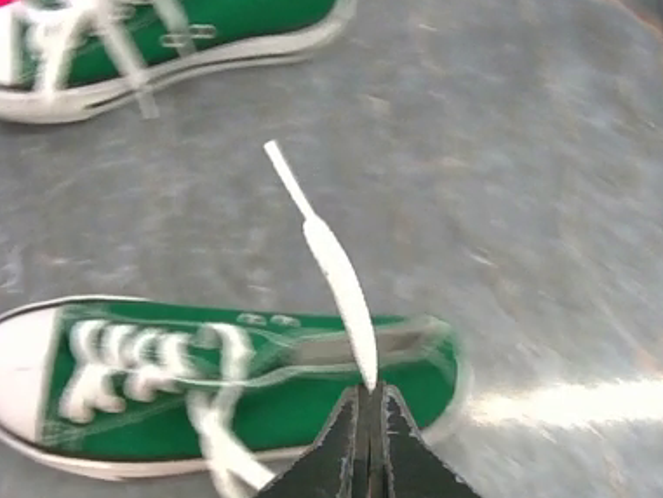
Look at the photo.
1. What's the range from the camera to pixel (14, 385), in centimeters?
About 34 cm.
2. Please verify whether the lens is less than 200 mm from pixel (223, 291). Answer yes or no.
No.
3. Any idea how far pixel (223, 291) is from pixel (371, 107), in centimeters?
About 15 cm.
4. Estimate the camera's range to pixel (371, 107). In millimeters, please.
About 434 mm.
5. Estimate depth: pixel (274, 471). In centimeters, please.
About 34 cm.
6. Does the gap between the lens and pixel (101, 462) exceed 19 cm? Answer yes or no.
Yes.
